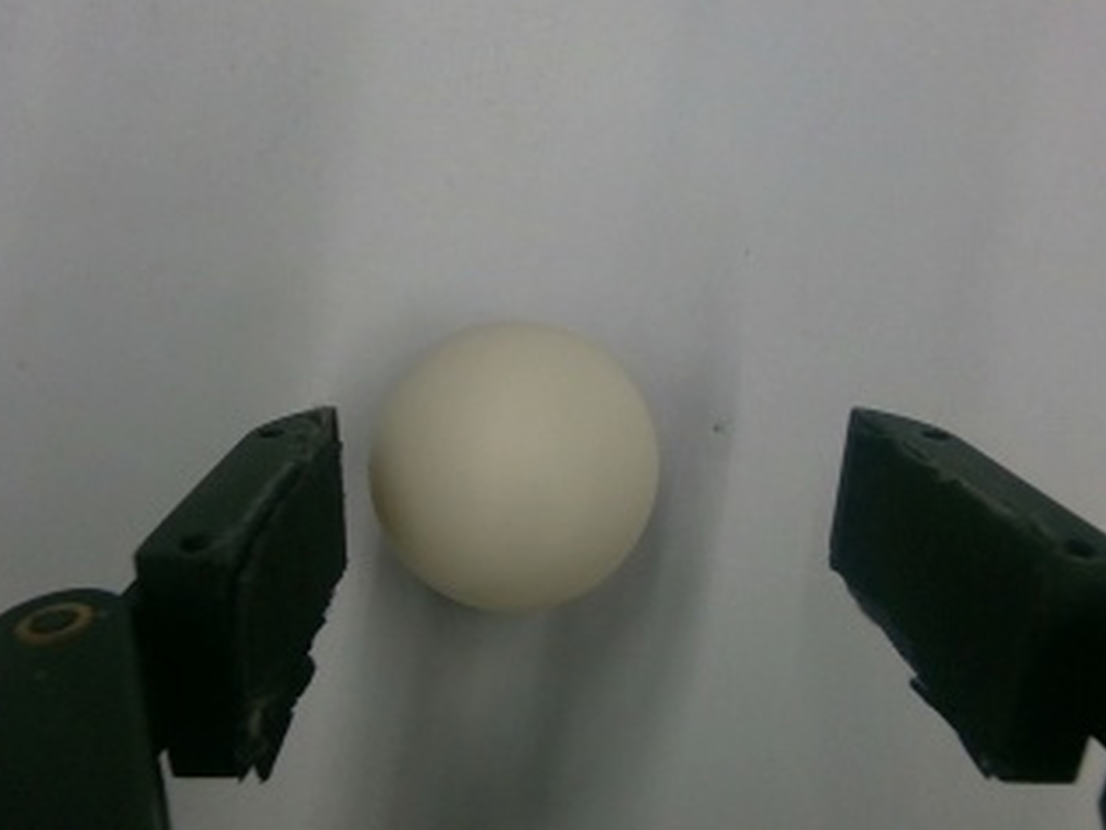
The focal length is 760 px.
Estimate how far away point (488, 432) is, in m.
0.09
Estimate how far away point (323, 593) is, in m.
0.09
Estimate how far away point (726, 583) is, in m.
0.13
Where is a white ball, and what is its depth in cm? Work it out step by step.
Position in the image: (516, 450)
Endpoints: (372, 467), (656, 467)
Apparent size = 656 − 372 = 284 px
Physical size ≈ 3.8 cm
Distance = focal length × physical size ÷ apparent size = 760 × 3.8 ÷ 284 = 10.2 cm
